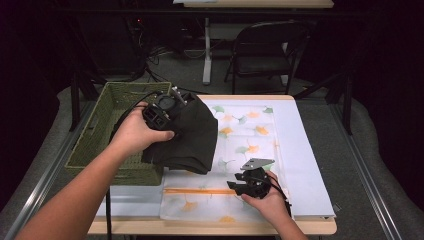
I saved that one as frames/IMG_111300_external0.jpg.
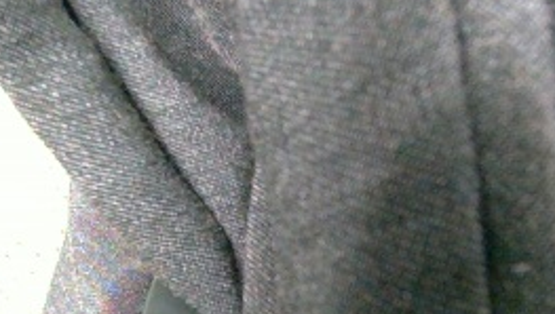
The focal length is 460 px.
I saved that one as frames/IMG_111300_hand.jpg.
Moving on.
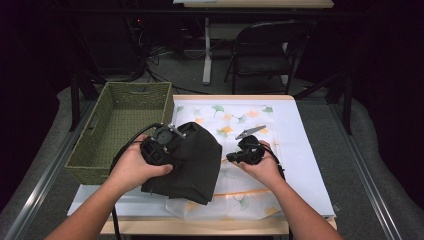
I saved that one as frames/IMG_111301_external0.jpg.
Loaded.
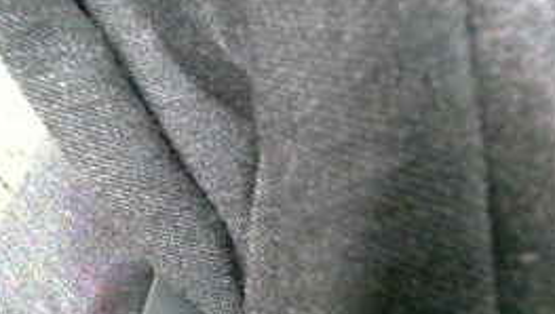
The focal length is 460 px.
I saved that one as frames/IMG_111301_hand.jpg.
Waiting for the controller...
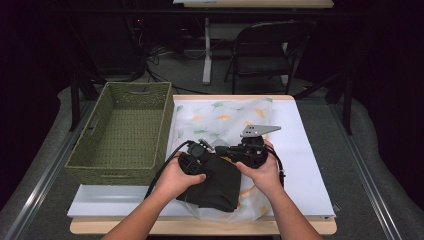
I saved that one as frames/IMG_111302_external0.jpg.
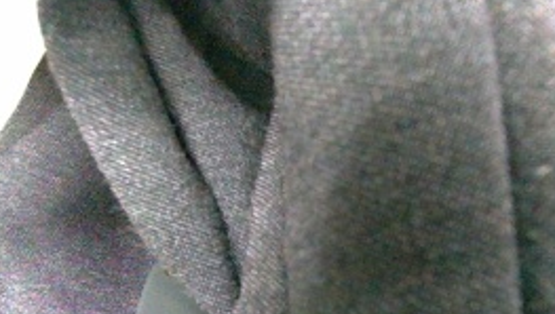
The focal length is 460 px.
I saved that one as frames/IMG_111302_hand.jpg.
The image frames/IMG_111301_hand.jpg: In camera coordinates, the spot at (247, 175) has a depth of 7.3 cm.
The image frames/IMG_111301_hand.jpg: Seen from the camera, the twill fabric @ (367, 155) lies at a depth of 5.5 cm.
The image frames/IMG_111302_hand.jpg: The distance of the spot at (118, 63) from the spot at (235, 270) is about 3.9 cm.
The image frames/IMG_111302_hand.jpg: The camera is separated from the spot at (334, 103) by 5.5 cm.
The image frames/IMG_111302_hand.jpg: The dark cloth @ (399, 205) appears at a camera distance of 5.1 cm.
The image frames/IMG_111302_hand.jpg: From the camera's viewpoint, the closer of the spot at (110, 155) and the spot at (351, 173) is the spot at (351, 173).
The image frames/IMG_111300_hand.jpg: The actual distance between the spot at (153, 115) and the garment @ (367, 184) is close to 3.6 cm.
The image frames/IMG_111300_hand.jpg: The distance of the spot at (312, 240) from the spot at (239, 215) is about 1.7 cm.
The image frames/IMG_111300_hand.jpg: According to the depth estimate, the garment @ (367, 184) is 5.2 cm from the camera.
